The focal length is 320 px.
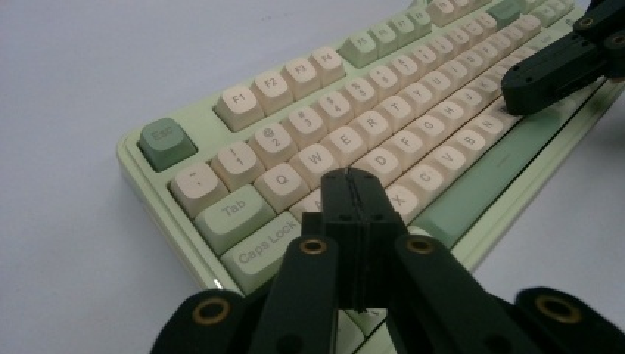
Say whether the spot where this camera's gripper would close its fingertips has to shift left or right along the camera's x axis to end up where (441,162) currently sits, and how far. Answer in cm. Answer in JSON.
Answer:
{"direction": "right", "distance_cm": 5.1}

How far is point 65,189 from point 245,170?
9.9 centimetres

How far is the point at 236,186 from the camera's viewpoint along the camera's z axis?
134 millimetres

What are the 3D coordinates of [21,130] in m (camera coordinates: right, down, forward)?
(-0.162, -0.026, 0.177)

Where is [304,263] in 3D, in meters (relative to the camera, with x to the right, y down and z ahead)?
(-0.002, 0.017, 0.064)

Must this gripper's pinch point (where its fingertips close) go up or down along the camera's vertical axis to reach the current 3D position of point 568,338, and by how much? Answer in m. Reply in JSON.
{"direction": "down", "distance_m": 0.018}

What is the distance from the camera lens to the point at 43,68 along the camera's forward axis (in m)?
0.21

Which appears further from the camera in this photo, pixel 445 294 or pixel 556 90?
pixel 556 90

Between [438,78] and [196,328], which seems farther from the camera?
[438,78]

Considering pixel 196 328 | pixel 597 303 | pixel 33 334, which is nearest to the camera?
pixel 196 328

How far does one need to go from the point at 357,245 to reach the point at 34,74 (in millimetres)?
241

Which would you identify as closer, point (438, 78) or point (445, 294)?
point (445, 294)

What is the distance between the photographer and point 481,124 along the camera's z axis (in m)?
0.17

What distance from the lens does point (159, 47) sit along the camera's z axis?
0.755 feet

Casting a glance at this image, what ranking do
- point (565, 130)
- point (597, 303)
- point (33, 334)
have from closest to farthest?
point (33, 334)
point (597, 303)
point (565, 130)

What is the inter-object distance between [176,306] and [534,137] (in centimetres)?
19.3

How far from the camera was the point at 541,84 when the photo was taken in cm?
15.7

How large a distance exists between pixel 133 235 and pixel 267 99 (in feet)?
0.29

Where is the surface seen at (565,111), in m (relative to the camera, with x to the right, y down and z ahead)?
(0.146, -0.038, 0.183)

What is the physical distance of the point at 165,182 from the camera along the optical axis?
132 mm

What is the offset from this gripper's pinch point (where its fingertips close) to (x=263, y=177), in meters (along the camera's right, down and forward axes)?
(-0.030, -0.007, 0.020)

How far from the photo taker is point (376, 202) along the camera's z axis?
8.4 centimetres

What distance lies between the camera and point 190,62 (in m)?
0.22

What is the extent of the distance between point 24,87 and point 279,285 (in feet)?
0.76

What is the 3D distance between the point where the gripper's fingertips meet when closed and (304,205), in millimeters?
21

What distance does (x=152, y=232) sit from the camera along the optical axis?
14.9cm

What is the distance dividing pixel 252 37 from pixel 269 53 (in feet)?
0.08
